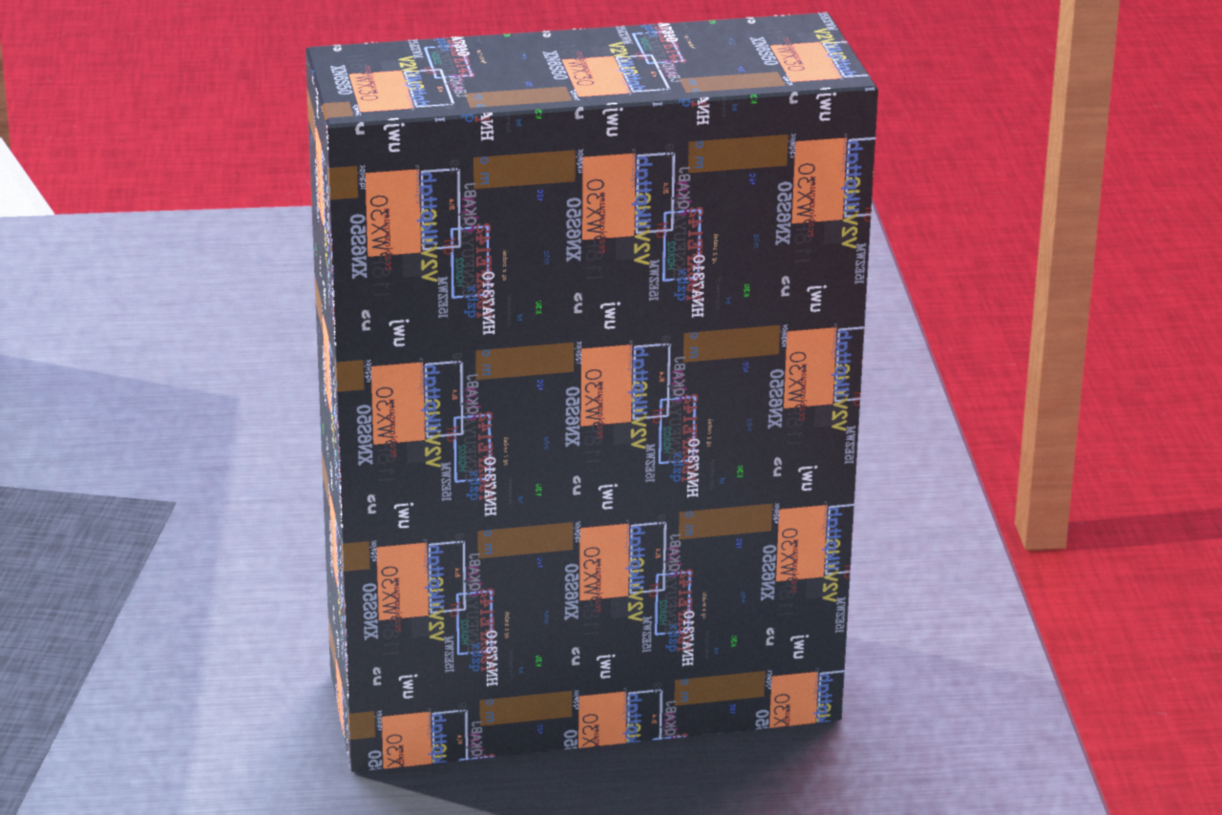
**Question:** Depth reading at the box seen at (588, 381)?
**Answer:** 91 cm

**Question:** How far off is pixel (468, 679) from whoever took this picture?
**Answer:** 95 cm

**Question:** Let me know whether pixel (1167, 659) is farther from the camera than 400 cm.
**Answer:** no

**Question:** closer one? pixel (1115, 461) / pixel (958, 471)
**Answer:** pixel (958, 471)

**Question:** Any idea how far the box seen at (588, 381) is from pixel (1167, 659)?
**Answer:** 153 cm

